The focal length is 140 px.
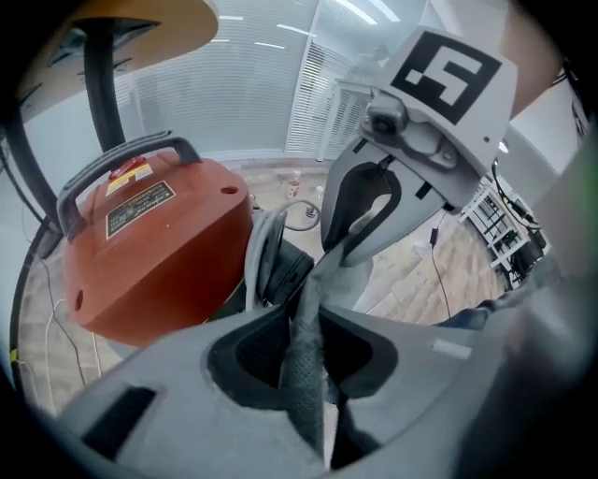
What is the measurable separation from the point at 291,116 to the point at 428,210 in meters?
1.262

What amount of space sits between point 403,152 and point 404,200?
3.7 centimetres

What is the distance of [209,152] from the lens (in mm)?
881

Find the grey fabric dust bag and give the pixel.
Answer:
(313, 290)

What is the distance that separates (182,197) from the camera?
82 mm

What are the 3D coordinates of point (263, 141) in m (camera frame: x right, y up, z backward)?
(-0.297, 0.774, -1.016)

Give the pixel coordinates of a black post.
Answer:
(98, 83)

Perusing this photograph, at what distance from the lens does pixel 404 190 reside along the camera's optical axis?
0.088 meters

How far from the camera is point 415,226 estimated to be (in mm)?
87

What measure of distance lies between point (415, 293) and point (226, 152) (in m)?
1.568

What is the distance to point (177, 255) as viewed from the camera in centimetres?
5.7

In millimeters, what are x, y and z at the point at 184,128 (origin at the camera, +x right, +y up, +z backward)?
(-767, 719, -647)

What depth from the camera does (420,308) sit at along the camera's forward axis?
1.772 ft

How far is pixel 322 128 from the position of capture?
1.106m

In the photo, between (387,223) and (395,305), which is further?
(395,305)

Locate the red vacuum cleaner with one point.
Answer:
[154, 252]

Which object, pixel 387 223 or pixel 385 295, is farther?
pixel 385 295

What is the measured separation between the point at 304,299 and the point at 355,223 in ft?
0.317

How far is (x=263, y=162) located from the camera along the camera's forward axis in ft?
3.509

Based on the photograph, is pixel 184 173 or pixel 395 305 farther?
pixel 395 305
